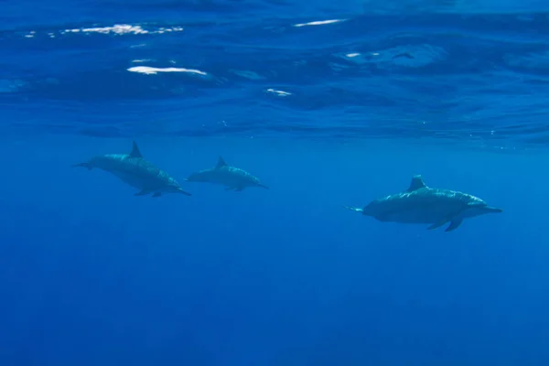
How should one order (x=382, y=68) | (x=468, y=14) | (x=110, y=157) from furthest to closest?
(x=382, y=68) > (x=110, y=157) > (x=468, y=14)

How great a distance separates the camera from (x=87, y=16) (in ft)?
37.6

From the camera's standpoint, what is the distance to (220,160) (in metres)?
18.6

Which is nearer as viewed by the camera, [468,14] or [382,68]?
[468,14]

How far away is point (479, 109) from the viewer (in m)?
22.4

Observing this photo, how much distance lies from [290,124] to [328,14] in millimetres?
20064

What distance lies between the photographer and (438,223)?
990 cm

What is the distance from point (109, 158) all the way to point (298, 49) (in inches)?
249

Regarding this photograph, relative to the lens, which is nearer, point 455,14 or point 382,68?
point 455,14

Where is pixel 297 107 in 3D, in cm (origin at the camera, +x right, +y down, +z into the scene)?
(118, -382, 2412)

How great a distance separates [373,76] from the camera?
17.2m

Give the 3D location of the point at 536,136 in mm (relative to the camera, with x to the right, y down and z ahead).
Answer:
(17099, -3014, 31062)

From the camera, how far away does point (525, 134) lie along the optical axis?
3045 cm

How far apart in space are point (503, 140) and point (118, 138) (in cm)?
3102

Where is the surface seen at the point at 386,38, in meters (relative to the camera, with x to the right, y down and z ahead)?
(3.00, -3.86, 12.76)

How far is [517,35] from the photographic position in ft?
39.5

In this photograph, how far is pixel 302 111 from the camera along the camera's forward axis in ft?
82.9

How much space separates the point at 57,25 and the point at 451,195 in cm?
1038

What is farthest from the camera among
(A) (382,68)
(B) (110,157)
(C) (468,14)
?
(A) (382,68)

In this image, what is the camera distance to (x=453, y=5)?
33.5ft

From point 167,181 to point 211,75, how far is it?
6.46m

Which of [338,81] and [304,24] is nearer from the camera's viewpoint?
[304,24]

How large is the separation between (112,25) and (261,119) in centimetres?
1723
